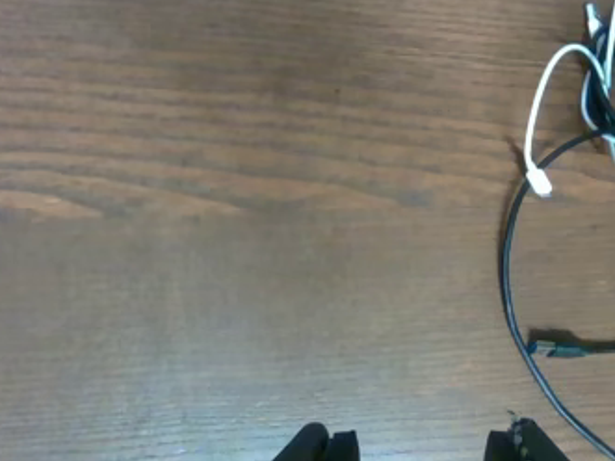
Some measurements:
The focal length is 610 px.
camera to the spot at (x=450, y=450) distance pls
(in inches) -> 13.3 inches
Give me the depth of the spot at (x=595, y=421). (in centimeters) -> 34.3 centimeters
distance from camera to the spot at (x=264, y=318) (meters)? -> 0.341 meters
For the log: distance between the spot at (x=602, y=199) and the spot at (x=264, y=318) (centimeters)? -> 22.3 centimeters
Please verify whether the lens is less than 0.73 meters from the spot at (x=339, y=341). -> yes
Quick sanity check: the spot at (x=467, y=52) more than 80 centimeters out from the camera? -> no
